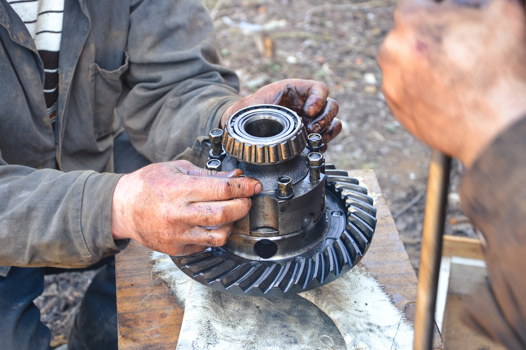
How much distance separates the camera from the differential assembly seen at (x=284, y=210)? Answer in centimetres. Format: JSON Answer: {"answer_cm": 67.1}
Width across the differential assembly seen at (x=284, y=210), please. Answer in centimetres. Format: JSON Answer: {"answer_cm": 21.4}
